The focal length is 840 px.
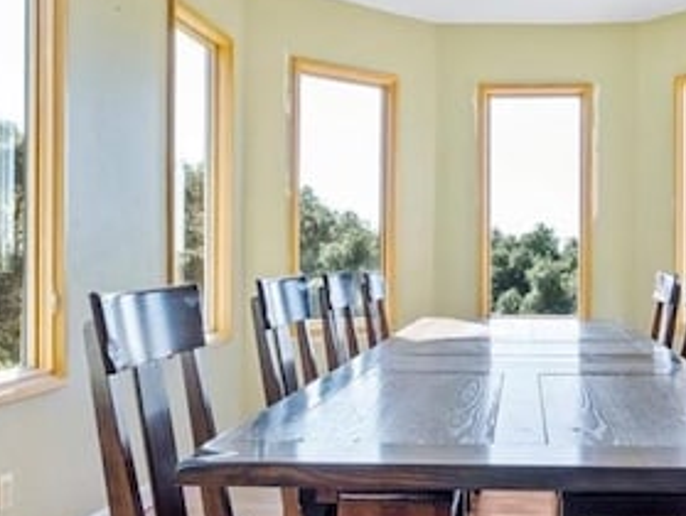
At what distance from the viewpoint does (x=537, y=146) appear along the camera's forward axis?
5.54 meters

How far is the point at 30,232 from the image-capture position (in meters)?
3.16

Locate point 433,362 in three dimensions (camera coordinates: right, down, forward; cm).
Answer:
(27, 30, 238)

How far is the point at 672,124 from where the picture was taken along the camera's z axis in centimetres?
517

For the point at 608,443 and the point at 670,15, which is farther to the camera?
the point at 670,15

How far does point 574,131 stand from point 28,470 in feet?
12.7

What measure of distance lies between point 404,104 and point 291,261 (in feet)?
4.25

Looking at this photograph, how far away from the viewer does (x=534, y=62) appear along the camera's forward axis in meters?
5.48

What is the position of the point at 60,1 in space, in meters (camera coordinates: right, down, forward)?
(-0.97, -0.91, 3.24)

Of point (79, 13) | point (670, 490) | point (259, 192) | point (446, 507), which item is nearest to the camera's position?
point (670, 490)

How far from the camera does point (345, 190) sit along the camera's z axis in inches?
213

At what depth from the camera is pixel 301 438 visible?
145 cm

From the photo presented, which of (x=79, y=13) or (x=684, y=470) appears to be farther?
(x=79, y=13)

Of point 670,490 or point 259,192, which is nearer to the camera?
point 670,490

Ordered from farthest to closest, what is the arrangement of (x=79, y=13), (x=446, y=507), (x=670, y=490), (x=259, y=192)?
(x=259, y=192) → (x=79, y=13) → (x=446, y=507) → (x=670, y=490)

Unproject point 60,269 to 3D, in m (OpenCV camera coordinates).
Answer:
(-0.97, 0.04, 3.22)

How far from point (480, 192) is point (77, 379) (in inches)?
120

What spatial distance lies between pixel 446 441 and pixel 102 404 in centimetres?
54

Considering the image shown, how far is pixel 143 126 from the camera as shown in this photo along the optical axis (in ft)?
12.6

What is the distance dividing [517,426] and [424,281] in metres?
4.12

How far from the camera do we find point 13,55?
10.2ft

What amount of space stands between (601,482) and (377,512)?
1.14 m

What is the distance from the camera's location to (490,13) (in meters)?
5.32
